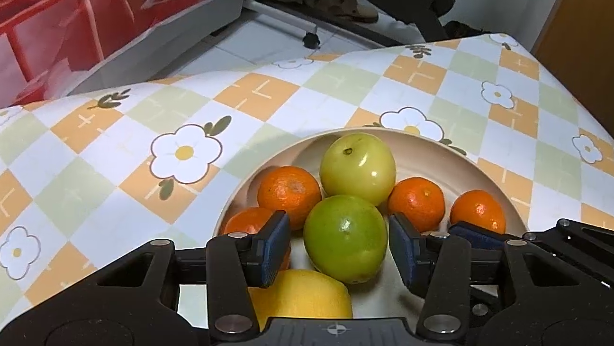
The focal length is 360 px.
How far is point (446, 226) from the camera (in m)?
0.23
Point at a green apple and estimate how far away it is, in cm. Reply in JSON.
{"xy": [358, 163], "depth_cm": 20.8}
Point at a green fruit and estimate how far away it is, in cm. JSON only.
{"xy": [345, 231], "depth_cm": 17.1}
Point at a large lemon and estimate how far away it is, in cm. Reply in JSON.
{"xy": [301, 293], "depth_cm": 14.0}
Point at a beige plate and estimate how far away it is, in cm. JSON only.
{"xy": [419, 156], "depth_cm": 24.8}
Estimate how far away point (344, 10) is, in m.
1.31
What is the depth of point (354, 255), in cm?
16.7
